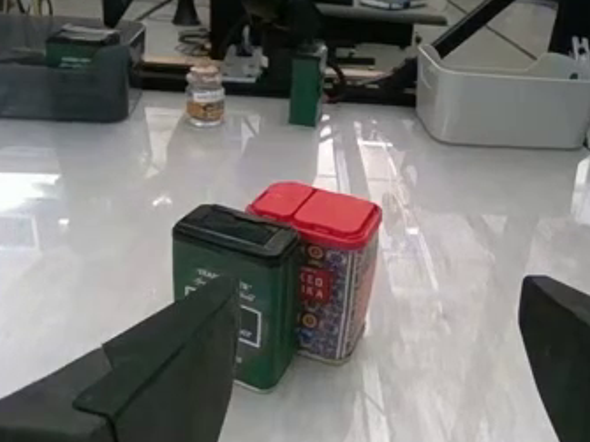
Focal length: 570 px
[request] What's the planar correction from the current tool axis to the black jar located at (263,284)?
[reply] left by 4.1 cm, down by 7.1 cm
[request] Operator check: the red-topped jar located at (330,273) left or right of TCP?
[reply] left
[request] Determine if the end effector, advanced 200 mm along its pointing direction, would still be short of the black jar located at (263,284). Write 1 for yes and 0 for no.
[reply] 0
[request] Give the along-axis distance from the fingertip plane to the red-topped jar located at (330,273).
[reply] 15.9 cm
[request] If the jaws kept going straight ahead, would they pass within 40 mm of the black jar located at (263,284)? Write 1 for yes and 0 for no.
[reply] 0
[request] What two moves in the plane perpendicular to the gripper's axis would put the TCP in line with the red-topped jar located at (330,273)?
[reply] left by 1.1 cm, down by 7.7 cm
